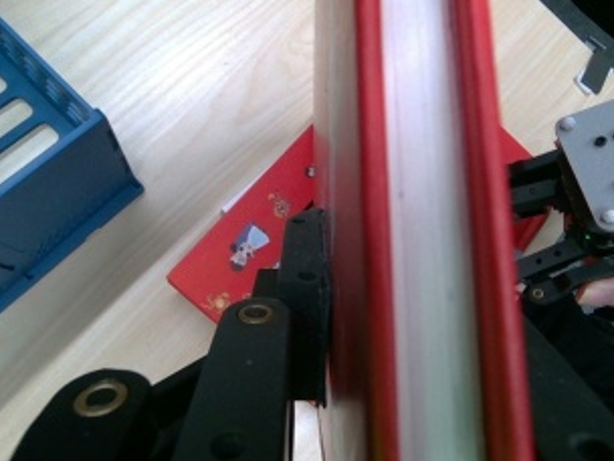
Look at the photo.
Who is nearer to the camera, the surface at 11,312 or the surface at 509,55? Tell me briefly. The surface at 11,312 is the nearer one.
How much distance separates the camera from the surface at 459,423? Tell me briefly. 0.045 m, roughly.
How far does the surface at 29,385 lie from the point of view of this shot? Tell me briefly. The camera is 0.255 m from the surface at 29,385.
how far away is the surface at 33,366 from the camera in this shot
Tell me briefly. Maybe 0.257 m.
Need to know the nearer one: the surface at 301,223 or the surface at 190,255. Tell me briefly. The nearer one is the surface at 301,223.
